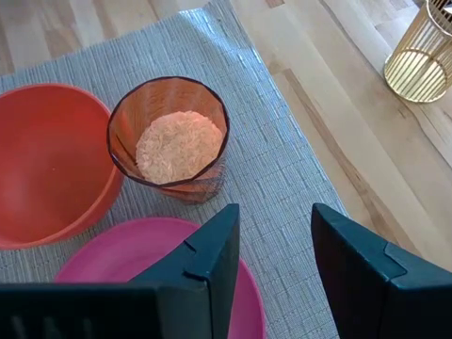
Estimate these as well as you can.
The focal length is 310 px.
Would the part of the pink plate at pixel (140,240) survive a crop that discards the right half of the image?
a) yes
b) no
a
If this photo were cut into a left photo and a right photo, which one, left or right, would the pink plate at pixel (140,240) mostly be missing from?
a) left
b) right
b
